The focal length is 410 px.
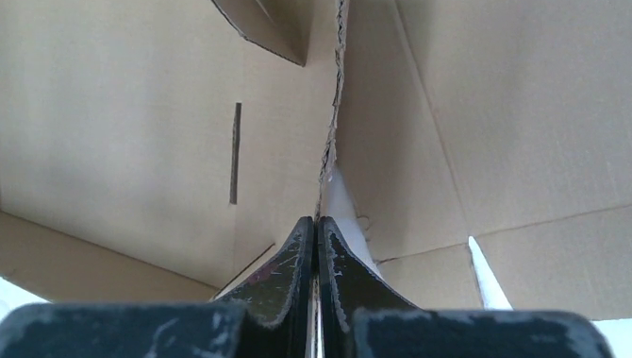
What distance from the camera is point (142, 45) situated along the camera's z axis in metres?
0.27

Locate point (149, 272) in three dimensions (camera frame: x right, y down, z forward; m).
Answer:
(-0.117, 0.066, 0.291)

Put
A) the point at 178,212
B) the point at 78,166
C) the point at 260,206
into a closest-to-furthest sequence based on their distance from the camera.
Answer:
the point at 260,206
the point at 178,212
the point at 78,166

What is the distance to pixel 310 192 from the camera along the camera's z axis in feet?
0.82

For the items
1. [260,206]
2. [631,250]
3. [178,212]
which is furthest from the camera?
[178,212]

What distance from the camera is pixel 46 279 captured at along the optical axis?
26.6cm

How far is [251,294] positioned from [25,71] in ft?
1.06

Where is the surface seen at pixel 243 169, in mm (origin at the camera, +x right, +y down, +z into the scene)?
(-46, -6, 261)

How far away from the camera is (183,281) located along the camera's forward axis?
28.7 centimetres

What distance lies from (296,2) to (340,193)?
11.4 cm

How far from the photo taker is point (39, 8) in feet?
0.96

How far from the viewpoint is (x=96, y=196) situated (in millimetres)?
309

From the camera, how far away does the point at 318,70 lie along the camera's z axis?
0.23 metres

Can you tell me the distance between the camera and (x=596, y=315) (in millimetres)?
217

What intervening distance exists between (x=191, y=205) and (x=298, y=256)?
0.20 meters

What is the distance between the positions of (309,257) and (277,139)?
15.2cm

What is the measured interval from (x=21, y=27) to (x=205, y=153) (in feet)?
0.58

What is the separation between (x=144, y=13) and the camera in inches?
10.44

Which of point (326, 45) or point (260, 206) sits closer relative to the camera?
point (326, 45)

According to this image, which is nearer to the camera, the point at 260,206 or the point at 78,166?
the point at 260,206

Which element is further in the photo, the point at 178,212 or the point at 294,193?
the point at 178,212

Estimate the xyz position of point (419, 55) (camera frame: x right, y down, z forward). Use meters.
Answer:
(0.056, -0.067, 0.218)
